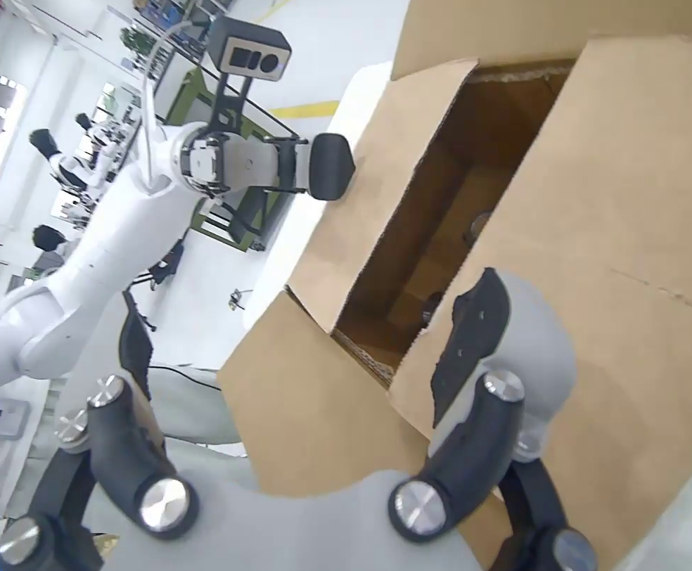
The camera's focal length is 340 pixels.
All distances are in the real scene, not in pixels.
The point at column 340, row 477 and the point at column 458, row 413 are 0.174 metres apart.
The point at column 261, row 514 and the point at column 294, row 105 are 2.813 metres apart.
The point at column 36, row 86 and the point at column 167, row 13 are 2.401 metres apart.
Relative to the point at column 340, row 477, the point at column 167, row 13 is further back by 4.203 metres.
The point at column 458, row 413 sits 0.079 metres from the camera.
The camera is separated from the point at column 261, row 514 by 0.058 metres.
